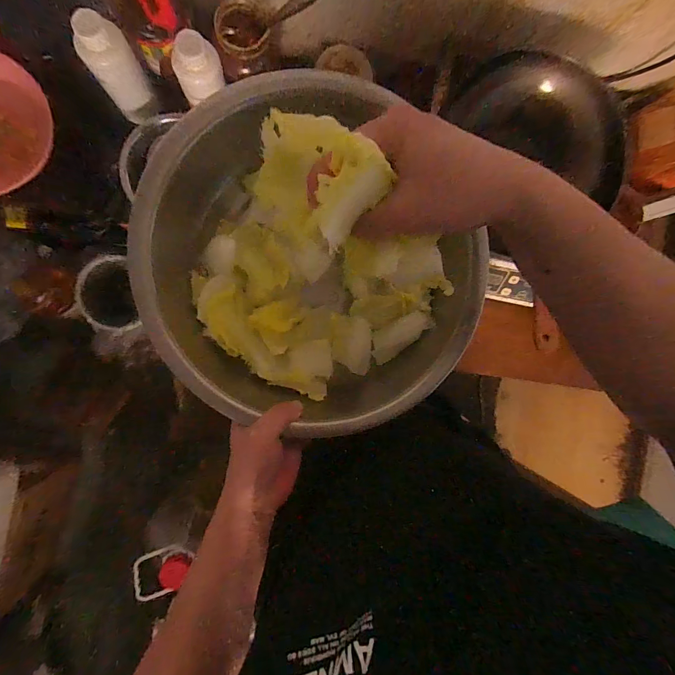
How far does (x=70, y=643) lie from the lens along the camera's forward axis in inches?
51.41

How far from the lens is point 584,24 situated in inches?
23.81

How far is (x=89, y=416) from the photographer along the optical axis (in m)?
1.44

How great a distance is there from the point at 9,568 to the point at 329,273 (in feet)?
5.04

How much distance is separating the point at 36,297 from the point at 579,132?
4.570ft

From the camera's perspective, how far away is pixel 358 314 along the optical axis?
0.43 m

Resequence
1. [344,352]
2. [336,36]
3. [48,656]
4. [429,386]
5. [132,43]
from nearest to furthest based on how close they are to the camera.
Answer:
[429,386]
[344,352]
[132,43]
[336,36]
[48,656]

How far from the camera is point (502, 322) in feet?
2.57

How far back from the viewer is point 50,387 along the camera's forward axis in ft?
4.43

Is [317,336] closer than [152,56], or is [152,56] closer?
[317,336]

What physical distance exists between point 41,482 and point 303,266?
56.45 inches

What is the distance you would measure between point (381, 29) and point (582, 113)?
1.238ft

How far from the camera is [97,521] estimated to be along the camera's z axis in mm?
1443

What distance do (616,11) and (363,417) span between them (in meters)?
0.76

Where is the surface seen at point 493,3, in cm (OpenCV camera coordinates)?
(24.7, -53.1, 58.2)

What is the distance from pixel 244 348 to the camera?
0.41 m

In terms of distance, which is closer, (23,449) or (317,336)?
(317,336)

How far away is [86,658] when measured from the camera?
1332mm

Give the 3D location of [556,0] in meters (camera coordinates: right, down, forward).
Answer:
(0.343, -0.528, 0.574)

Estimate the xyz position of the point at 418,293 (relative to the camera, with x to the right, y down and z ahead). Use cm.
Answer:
(9.3, -5.0, 42.2)

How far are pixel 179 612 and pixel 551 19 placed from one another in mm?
951

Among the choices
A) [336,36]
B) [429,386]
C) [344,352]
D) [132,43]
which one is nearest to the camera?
[429,386]

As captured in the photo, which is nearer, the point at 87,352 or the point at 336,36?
the point at 336,36
